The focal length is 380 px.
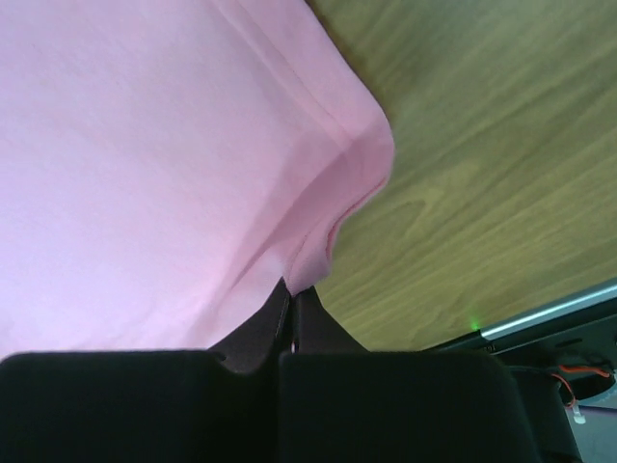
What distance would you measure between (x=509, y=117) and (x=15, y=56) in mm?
182

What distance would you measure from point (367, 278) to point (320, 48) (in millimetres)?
131

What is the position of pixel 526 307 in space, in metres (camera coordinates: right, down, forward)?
(0.130, 0.044, 0.226)

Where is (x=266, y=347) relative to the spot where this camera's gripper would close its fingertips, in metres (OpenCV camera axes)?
(-0.003, 0.005, -0.069)

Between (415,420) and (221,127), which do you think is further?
(221,127)

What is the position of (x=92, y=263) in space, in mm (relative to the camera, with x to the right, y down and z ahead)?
(-132, 18, 225)

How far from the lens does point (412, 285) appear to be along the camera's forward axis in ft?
0.724

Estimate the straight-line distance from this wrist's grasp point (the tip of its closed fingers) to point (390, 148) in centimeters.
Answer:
6.5

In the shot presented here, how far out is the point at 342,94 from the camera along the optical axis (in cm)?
13.6

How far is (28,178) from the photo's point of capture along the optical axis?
179mm

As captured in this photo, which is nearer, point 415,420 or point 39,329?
point 415,420

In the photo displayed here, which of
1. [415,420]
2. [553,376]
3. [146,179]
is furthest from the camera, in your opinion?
[553,376]

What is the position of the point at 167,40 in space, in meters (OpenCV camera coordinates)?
(-0.049, -0.066, 0.128)

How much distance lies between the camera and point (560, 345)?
0.248 meters

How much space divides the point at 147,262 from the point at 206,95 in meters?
0.118

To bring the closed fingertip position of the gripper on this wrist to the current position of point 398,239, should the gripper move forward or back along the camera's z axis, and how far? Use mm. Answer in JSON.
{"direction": "forward", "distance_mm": 44}

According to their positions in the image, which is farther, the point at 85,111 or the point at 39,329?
the point at 39,329

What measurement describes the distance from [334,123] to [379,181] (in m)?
0.033

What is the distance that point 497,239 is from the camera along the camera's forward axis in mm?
186

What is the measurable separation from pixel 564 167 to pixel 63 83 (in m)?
0.200

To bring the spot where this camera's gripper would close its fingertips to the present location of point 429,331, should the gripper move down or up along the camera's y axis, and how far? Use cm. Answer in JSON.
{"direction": "down", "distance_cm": 4.7}

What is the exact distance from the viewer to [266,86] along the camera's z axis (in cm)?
13.7

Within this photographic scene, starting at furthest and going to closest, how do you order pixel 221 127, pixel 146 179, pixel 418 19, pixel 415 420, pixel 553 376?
pixel 553 376 > pixel 146 179 > pixel 221 127 > pixel 418 19 > pixel 415 420

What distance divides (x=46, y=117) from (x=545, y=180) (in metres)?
0.209

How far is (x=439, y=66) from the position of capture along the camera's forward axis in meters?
0.128

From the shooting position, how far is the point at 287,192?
0.171m

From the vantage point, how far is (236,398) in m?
0.048
